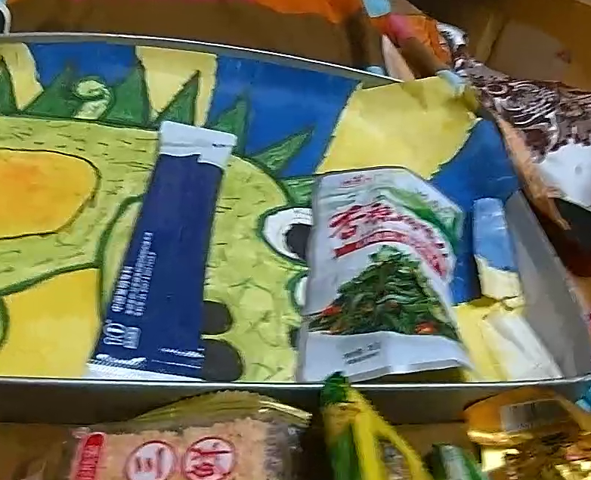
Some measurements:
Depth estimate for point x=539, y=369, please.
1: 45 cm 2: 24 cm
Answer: 2
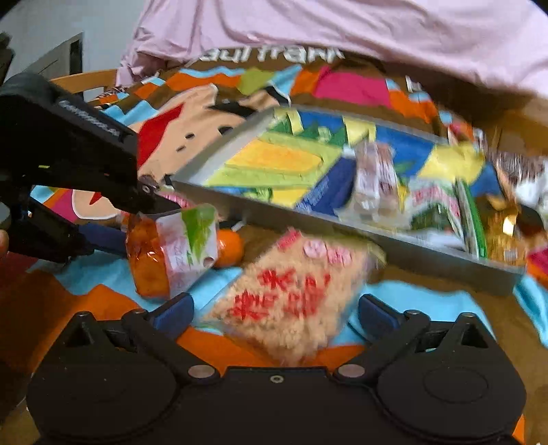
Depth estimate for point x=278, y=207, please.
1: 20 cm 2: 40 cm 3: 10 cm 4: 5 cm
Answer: 1
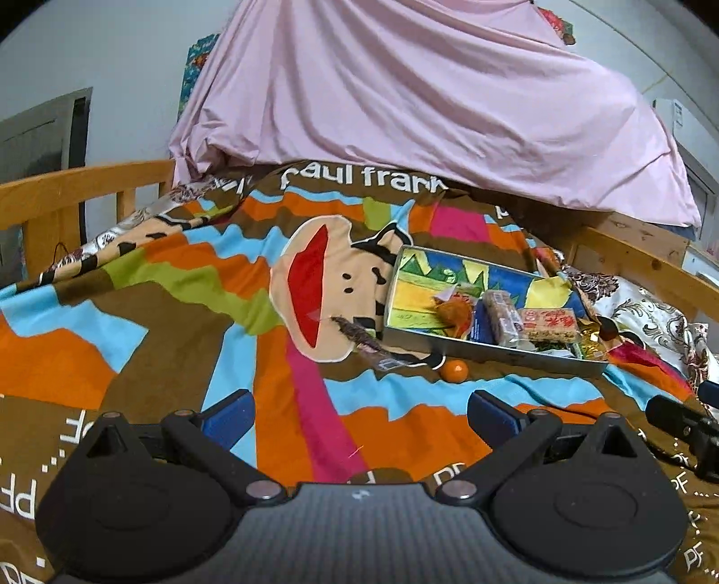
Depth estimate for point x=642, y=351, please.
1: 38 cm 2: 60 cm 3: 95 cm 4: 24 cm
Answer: 1
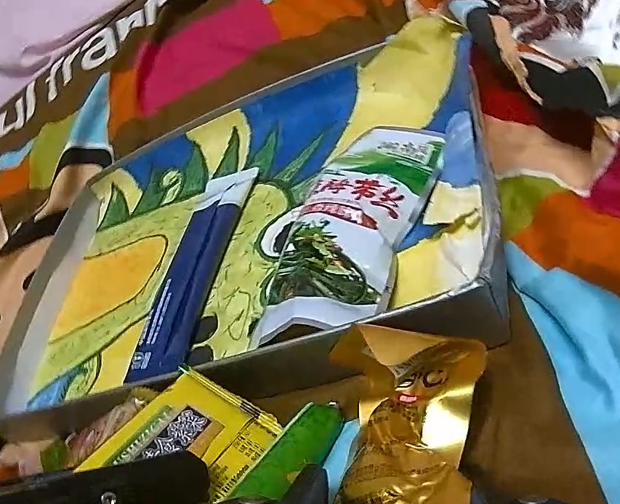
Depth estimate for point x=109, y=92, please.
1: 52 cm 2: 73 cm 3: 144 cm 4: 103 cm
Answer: 1
